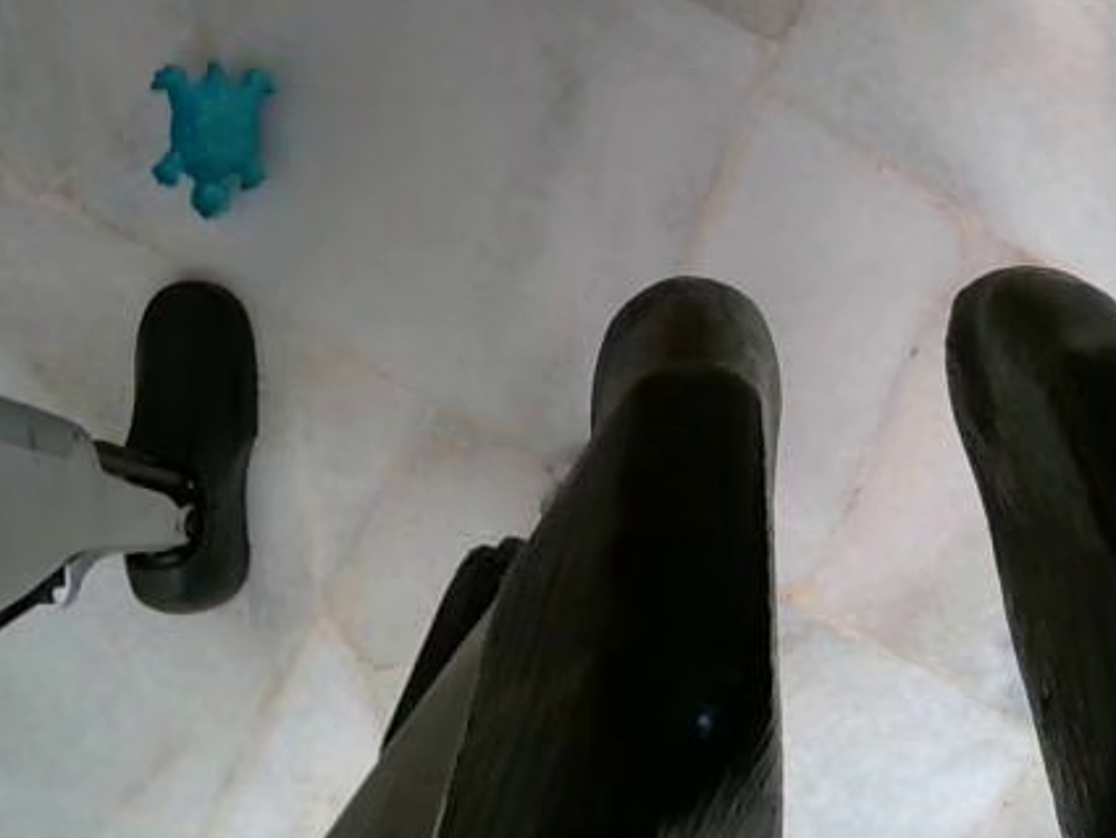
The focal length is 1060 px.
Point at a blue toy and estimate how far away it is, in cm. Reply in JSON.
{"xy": [214, 132], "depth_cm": 62.3}
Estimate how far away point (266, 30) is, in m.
0.641
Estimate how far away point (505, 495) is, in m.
0.644
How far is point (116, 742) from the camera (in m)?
0.652
